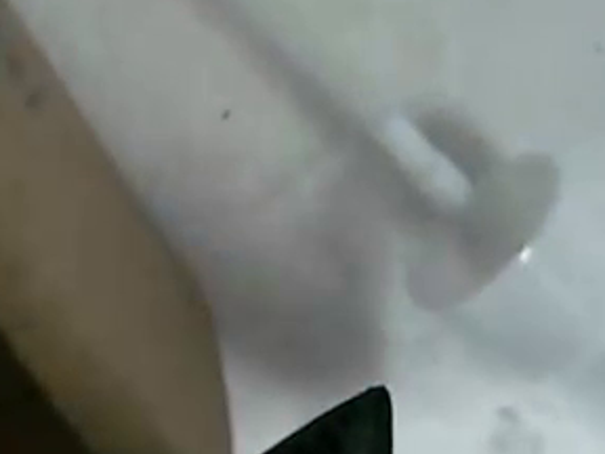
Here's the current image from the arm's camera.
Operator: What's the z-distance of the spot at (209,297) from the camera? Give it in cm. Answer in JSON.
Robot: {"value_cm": 13.3}
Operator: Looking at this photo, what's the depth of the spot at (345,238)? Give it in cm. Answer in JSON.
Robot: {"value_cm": 13.3}
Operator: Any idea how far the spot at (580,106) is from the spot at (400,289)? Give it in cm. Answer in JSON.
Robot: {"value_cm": 3.7}
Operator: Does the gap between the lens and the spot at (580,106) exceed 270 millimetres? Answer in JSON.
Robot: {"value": false}
